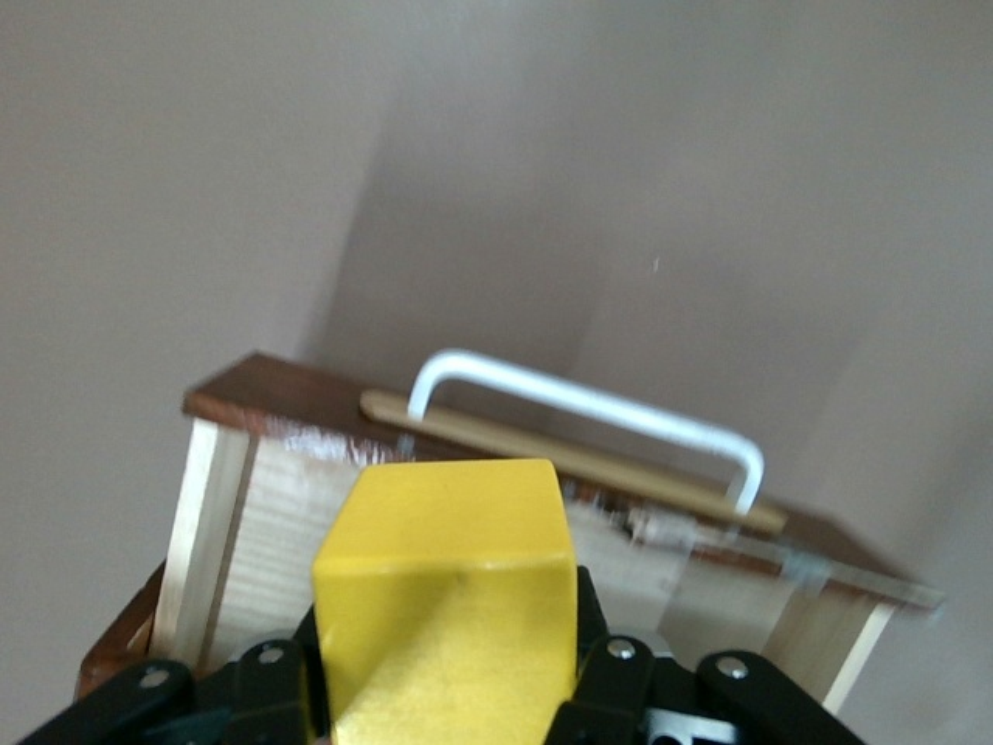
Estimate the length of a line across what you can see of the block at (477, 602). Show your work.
Actual size ≈ 5.0 cm
Endpoints: (314, 602), (576, 602)
Size in pixels = 576 - 314 = 262 px
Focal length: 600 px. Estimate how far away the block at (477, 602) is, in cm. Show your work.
Distance = focal length * actual size / size in pixels = 600 * 5.0 / 262 = 11.5 cm
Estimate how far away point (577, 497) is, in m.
0.252
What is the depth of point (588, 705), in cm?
9.2
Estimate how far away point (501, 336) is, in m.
0.404
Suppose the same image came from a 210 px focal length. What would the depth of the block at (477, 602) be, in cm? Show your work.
Distance = focal length * actual size / size in pixels = 210 * 5.0 / 262 = 4.0 cm
